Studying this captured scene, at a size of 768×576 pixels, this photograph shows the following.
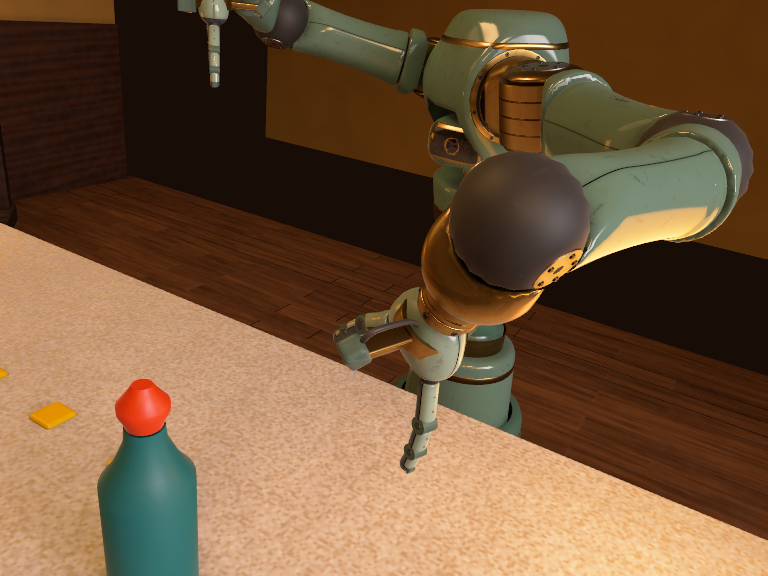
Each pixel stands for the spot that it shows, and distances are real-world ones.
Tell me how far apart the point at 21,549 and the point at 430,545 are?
0.364 meters

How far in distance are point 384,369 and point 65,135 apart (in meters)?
2.629

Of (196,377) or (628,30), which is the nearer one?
(196,377)

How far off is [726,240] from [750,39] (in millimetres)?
1225

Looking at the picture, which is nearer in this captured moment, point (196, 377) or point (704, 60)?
point (196, 377)

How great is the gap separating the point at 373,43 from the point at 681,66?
366.3 centimetres

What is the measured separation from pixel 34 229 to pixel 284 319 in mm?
1561

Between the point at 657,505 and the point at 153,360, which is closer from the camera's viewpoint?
the point at 657,505

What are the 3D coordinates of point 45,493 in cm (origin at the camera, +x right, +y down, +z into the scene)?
(-32.8, 19.9, 60.9)

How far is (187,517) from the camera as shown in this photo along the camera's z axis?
1.508 ft

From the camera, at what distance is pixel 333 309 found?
2750 millimetres

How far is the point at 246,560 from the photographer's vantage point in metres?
0.562

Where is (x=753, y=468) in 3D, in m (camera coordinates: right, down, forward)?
(1.192, 0.582, 2.031)

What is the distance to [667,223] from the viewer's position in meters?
0.359

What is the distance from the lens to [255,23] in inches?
35.51

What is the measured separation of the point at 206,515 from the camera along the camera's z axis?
1.985ft

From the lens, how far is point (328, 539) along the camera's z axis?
594 millimetres

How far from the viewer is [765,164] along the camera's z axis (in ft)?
12.704

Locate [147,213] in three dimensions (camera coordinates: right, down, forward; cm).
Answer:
(-135.7, -42.7, 361.1)

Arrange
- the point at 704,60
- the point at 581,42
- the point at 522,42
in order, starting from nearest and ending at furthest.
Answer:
1. the point at 522,42
2. the point at 704,60
3. the point at 581,42

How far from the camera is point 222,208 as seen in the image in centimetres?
382.8

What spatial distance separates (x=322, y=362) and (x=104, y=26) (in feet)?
11.997

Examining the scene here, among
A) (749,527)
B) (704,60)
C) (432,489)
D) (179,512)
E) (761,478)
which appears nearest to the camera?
(179,512)
